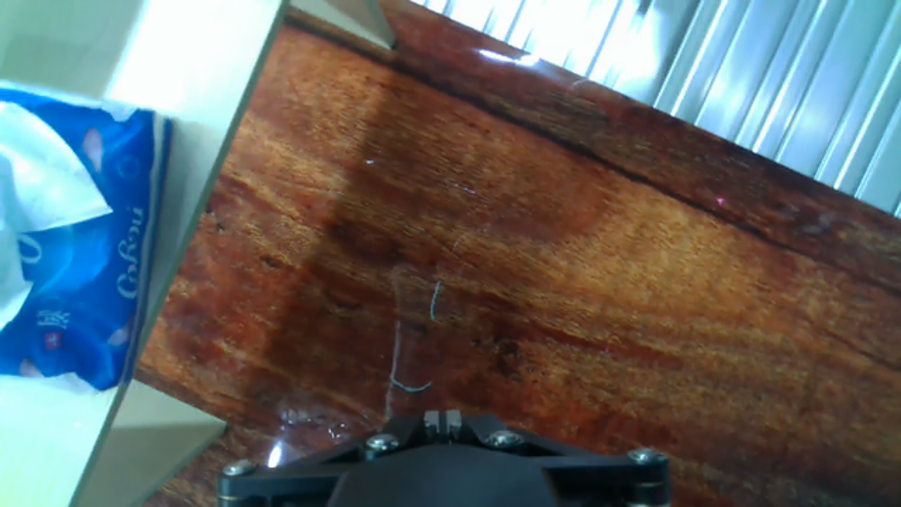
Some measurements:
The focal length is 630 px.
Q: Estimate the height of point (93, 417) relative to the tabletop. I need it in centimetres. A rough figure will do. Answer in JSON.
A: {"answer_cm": 27}
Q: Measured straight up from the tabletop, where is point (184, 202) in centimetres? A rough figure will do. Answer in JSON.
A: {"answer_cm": 27}
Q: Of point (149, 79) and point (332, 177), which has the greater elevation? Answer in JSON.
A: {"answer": "point (149, 79)"}
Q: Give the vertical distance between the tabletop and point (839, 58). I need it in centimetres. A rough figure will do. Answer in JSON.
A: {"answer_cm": 0}
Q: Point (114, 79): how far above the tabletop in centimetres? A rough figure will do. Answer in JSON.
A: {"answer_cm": 26}
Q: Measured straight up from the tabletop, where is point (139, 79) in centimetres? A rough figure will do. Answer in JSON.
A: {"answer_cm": 27}
